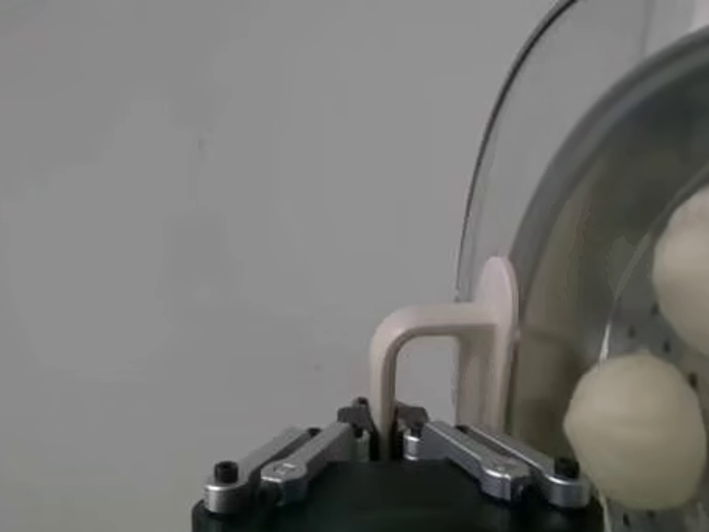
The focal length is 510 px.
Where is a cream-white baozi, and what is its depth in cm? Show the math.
Location: (634, 429)
Opposite edges: (618, 357), (652, 509)
Size in the image = √((652 − 618)² + (509 − 357)²) = 156 px
True size ≈ 7.3 cm
Distance from the camera = focal length × true size / size in the image = 510 × 7.3 / 156 = 23.9 cm
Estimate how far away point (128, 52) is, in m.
0.501
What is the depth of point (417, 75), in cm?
52.7
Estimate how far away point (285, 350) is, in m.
0.558
